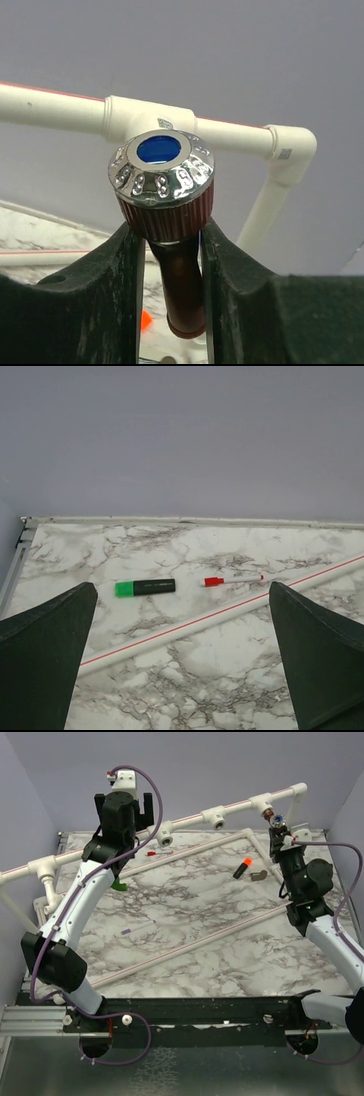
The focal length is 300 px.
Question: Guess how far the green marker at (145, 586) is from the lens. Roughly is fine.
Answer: 0.52 metres

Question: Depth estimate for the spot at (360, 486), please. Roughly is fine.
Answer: 0.50 metres

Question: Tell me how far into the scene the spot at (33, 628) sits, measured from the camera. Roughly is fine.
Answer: 0.10 metres

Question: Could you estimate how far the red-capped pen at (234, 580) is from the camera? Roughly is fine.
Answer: 0.52 metres

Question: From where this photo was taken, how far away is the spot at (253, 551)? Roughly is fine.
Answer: 0.56 metres

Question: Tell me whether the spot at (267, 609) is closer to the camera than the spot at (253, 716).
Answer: no

